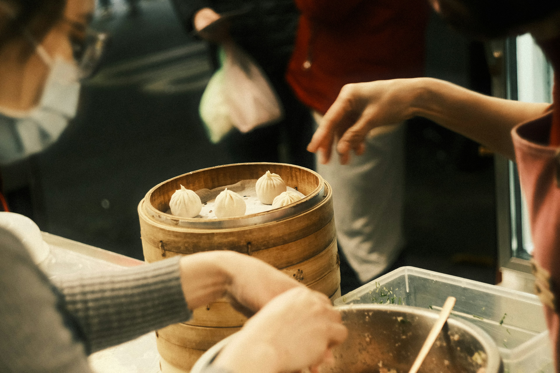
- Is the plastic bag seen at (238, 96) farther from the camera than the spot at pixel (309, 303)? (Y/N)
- Y
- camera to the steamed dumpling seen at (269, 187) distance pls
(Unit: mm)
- Approximately 1166 millimetres
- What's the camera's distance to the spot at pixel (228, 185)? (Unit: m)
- Approximately 1.240 metres
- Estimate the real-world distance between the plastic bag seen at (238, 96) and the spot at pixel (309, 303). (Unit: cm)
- Approximately 93.9 centimetres
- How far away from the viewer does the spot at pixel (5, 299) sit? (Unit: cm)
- Approximately 79.2 centimetres
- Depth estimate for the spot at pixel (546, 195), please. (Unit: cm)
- Approximately 83.4 centimetres
